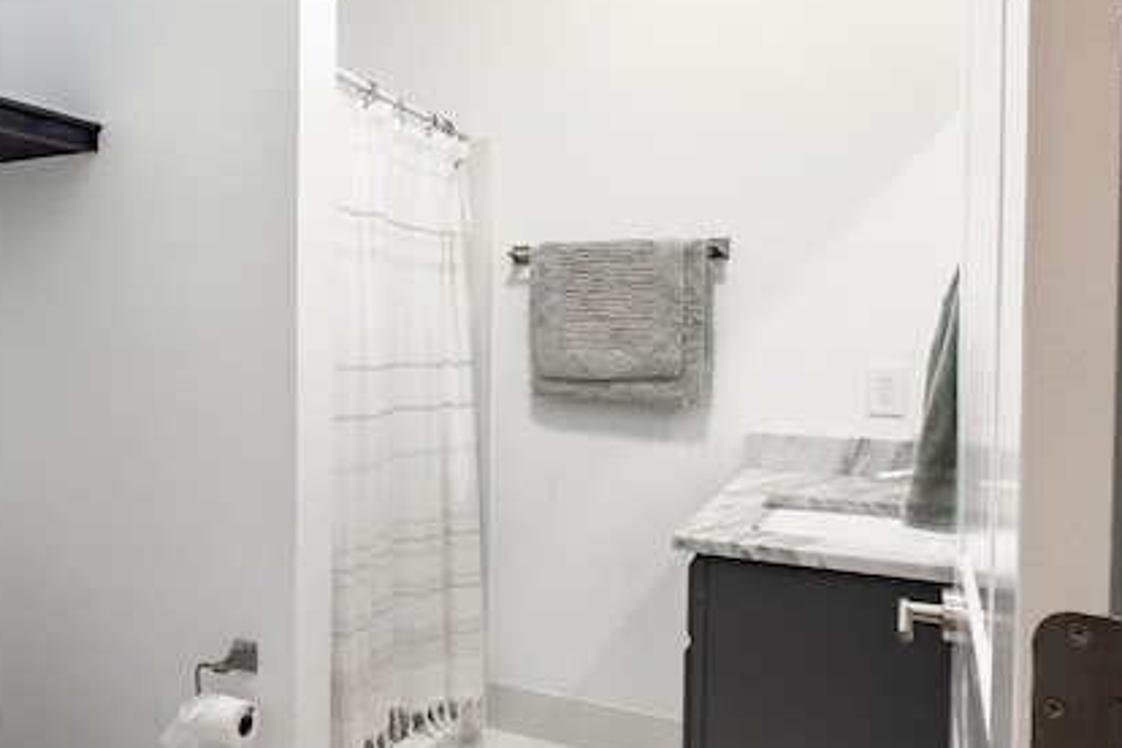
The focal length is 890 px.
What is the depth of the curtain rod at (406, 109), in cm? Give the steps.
Edges: (335, 75), (466, 143)
Actual size ≈ 36.7 cm
Size in pixels = √((466 - 335)² + (143 - 75)²) = 148 px
Depth = focal length × actual size / size in pixels = 890 × 36.7 / 148 = 220.7 cm
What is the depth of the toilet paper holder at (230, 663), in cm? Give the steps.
Edges: (193, 675), (259, 652)
Actual size ≈ 12.9 cm
Size in pixels = √((259 - 193)² + (675 - 652)²) = 70 px
Depth = focal length × actual size / size in pixels = 890 × 12.9 / 70 = 164.0 cm
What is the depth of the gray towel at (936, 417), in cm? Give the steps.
Edges: (954, 273), (949, 532)
Actual size ≈ 36.8 cm
Size in pixels = √((954 - 949)² + (532 - 273)²) = 259 px
Depth = focal length × actual size / size in pixels = 890 × 36.8 / 259 = 126.5 cm
